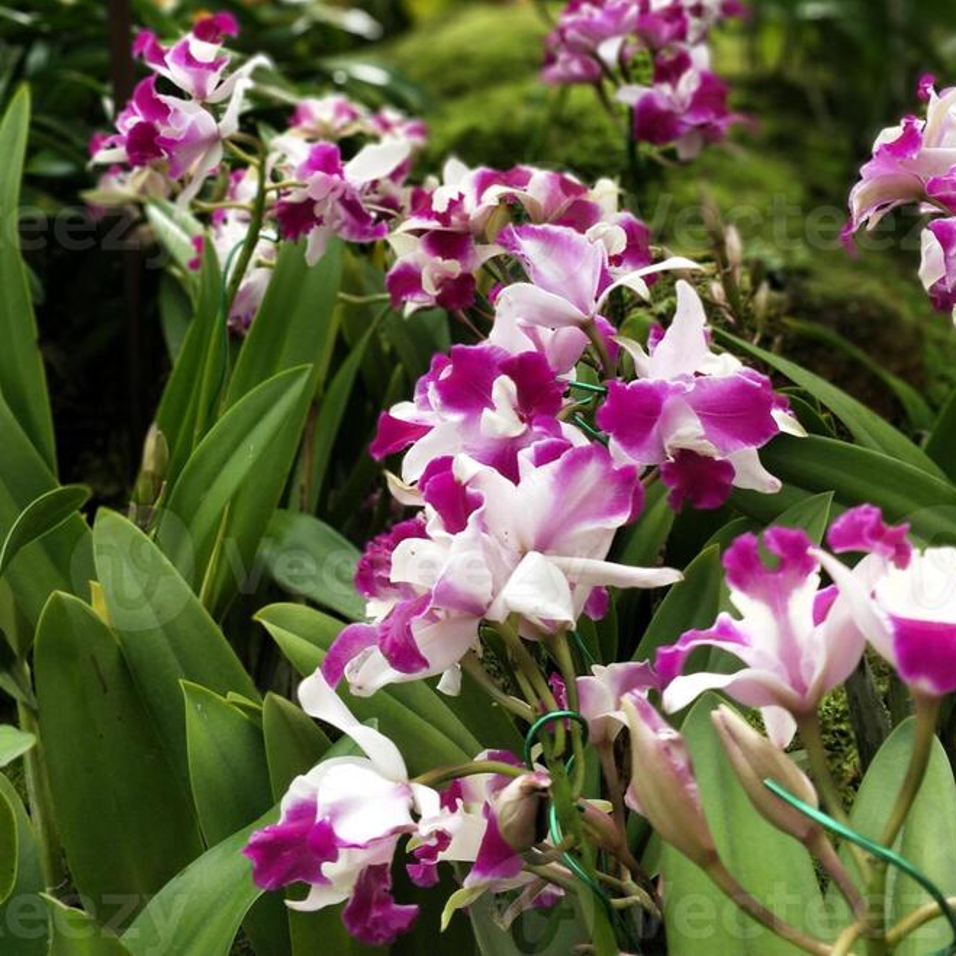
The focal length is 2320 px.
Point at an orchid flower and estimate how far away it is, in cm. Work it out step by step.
Position in the image: (769, 634)
Opposite edges: (673, 713), (818, 559)
Size in the image = √((818 − 673)² + (713 − 559)²) = 212 px
Real size ≈ 7.1 cm
Depth = focal length × real size / size in the image = 2320 × 7.1 / 212 = 77.7 cm
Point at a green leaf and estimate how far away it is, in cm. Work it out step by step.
Position in the image: (10, 283)
Opposite edges: (19, 89), (51, 469)
Size in the image = √((51 − 19)² + (469 − 89)²) = 381 px
Real size ≈ 19.8 cm
Depth = focal length × real size / size in the image = 2320 × 19.8 / 381 = 120.6 cm
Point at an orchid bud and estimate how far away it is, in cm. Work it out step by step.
Position in the image: (666, 782)
Opposite edges: (631, 695), (699, 866)
Size in the image = √((699 − 631)² + (866 − 695)²) = 184 px
Real size ≈ 6.2 cm
Depth = focal length × real size / size in the image = 2320 × 6.2 / 184 = 78.2 cm
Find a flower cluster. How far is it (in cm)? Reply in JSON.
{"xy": [637, 23], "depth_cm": 129.6}
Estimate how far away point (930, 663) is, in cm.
75.6
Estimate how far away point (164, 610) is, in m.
1.01
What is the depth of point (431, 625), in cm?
84.4
